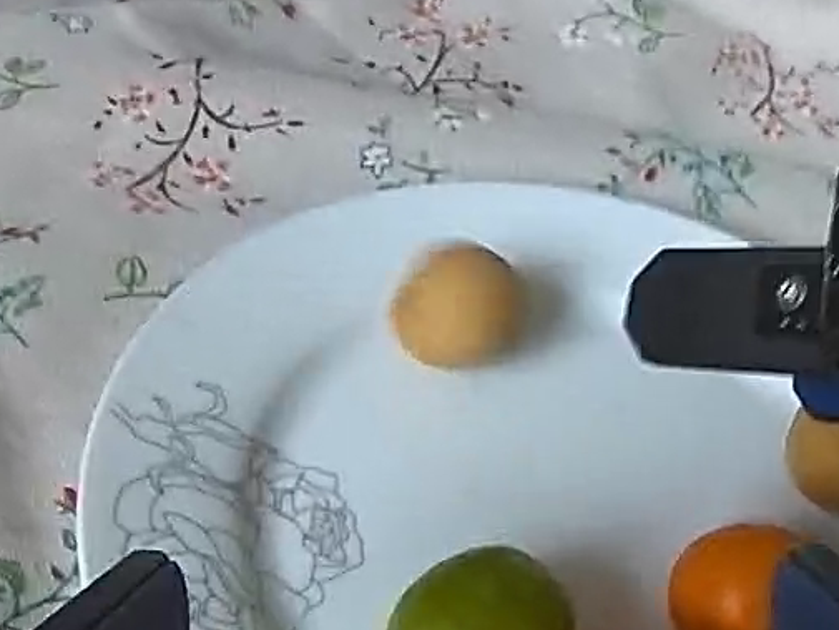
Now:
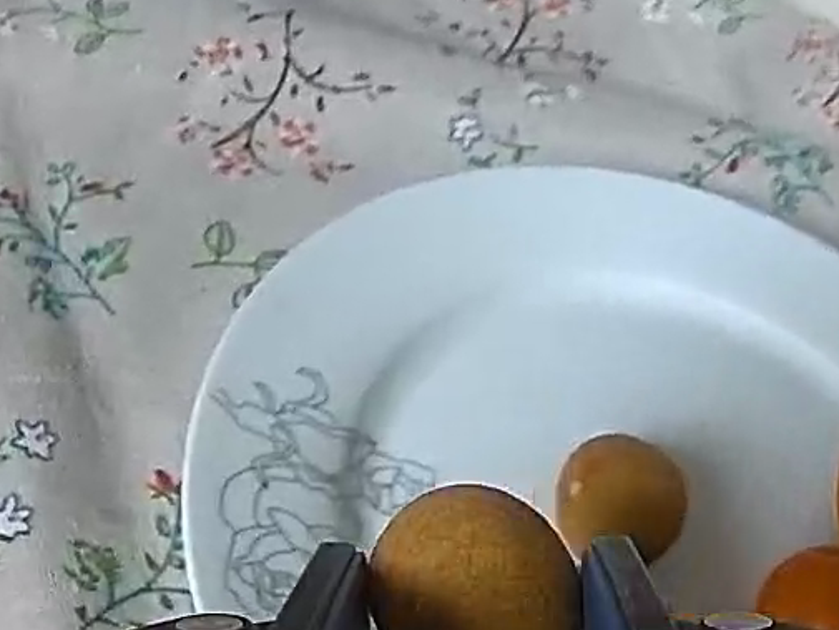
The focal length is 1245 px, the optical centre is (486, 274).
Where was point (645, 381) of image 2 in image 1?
[562, 380]
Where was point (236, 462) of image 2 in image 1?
[131, 472]
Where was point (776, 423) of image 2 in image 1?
[696, 416]
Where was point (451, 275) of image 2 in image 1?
[354, 291]
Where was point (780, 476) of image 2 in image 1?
[699, 467]
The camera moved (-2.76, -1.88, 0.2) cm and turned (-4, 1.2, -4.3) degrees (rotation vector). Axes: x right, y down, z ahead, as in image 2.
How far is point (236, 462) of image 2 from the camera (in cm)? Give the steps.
In image 1: (131, 472)
Lens distortion: too large to triangulate
Depth by eye ~ 22.4 cm
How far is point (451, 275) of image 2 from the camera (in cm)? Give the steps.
In image 1: (354, 291)
Lens distortion: small
Without the rotation = (354, 291) rotated by (4, -1.2, 4.3) degrees = (330, 193)
Disparity in x = 330 - 451 = -121 px
Pixels from centre = 330 - 486 = -156 px
Depth = (focal length * move right - pixels from centre * move ahead) / disparity = (1245 * (-2.76) - (-156) * 0.2) / (-121) = (-3436.2 - (-31.2)) / (-121) = -3405 / (-121) = 28.1 cm
